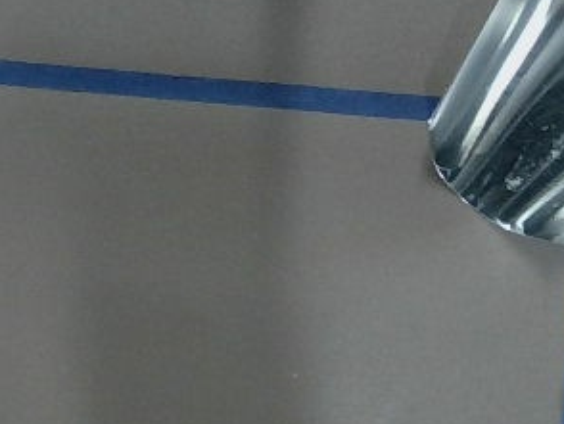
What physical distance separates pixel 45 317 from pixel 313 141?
130mm

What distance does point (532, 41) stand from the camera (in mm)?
314

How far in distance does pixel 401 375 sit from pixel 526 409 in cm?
5.1

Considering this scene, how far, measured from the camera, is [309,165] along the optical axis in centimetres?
35.0

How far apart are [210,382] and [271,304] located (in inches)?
1.60

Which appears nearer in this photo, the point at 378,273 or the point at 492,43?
the point at 492,43

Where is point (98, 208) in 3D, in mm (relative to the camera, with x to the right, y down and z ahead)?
(-73, -2, 360)

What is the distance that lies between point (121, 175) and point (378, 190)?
0.336 ft

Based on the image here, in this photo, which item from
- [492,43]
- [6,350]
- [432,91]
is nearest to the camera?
[492,43]

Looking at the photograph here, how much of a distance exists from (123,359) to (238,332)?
4.8 cm

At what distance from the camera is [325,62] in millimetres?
345

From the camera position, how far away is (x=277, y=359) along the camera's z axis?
0.361m

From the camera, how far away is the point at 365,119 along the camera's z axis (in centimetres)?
34.6

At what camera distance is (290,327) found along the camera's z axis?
358 mm

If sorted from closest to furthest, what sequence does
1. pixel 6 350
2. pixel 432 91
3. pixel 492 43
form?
pixel 492 43 → pixel 432 91 → pixel 6 350

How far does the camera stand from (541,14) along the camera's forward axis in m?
0.310

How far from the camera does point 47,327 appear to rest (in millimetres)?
368

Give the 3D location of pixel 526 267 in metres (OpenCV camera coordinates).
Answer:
(0.096, 0.022, 0.347)

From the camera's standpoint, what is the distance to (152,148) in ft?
1.165

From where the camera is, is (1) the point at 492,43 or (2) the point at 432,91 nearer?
(1) the point at 492,43

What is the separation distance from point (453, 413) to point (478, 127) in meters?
0.116

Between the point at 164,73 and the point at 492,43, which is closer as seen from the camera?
the point at 492,43

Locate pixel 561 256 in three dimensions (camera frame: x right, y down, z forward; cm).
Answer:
(11.0, 1.7, 34.5)
